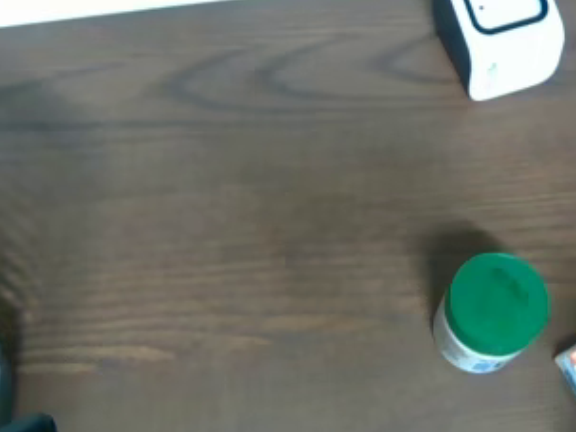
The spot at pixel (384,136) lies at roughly 22 in from the camera.
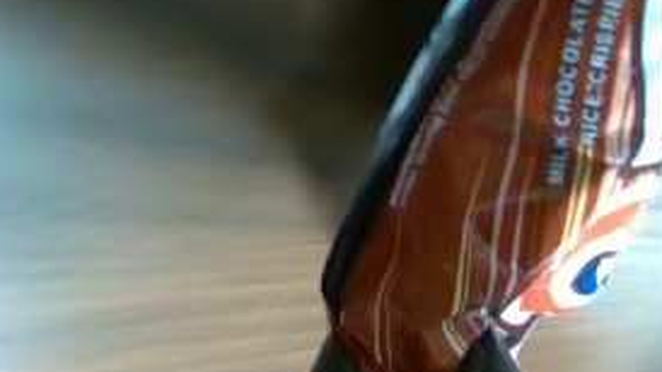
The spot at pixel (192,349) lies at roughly 5 in from the camera.
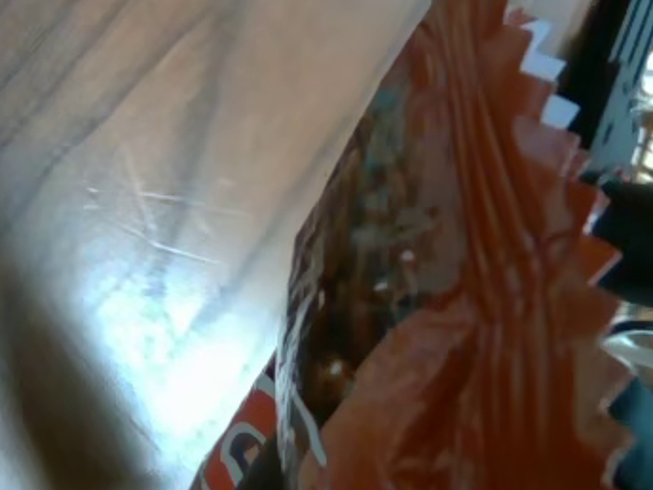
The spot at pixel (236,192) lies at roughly 7 in from the camera.
